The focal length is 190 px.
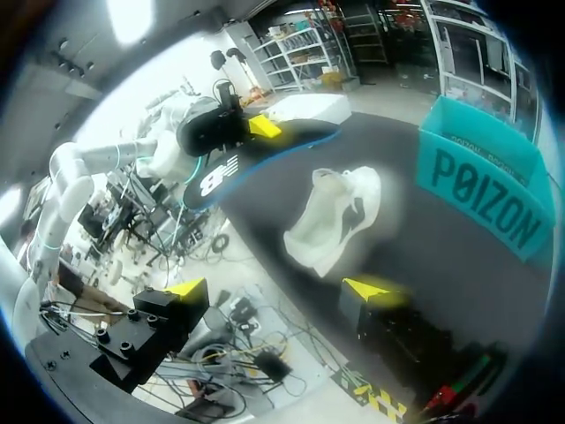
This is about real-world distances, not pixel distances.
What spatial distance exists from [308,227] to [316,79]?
3308 millimetres

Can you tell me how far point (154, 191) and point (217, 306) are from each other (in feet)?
5.843

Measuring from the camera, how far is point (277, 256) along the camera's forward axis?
1.397 ft

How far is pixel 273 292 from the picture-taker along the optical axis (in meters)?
1.112

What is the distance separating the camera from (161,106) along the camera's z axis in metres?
1.184

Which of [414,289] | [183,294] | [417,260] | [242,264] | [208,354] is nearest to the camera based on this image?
[183,294]

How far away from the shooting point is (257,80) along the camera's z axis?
13.615 ft

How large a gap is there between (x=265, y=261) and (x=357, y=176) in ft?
0.940

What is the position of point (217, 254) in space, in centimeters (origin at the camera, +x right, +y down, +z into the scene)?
(-53.4, 36.9, 160.5)

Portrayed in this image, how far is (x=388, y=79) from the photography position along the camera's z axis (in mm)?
2592

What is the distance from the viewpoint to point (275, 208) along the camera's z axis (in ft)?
1.721

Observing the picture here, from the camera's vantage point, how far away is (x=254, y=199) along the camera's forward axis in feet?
1.933

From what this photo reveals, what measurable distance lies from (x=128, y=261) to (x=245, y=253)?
2.442 meters

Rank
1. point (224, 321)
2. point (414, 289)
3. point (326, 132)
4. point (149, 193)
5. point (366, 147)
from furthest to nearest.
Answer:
point (149, 193) > point (224, 321) > point (366, 147) > point (414, 289) > point (326, 132)

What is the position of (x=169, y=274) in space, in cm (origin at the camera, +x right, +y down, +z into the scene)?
(-116.3, 65.7, 172.2)

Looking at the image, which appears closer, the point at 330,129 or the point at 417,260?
the point at 330,129

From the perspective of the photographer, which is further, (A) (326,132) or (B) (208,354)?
(B) (208,354)

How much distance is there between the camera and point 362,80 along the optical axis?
2916 mm

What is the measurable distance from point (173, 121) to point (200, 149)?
14.4 cm

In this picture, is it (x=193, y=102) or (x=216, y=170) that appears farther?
(x=193, y=102)

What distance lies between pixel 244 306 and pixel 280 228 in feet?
2.597

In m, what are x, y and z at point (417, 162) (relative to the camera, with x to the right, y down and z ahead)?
(0.397, -0.147, 0.401)

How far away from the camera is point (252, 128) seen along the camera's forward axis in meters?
0.229
